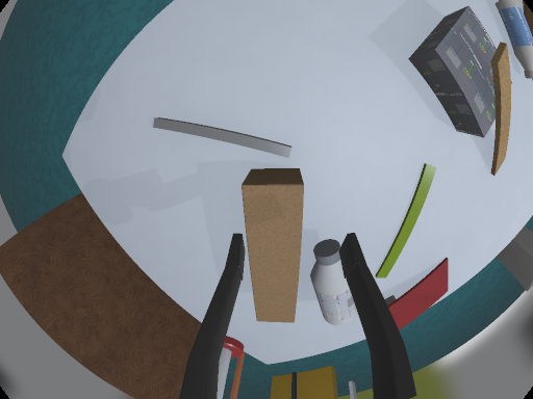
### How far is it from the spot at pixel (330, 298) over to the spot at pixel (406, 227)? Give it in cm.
13.3

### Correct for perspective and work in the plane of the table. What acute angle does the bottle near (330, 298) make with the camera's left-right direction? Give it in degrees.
70

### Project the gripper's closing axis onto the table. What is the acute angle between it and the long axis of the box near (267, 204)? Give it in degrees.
88

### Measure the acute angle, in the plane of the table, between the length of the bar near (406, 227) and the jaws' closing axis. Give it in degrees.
82

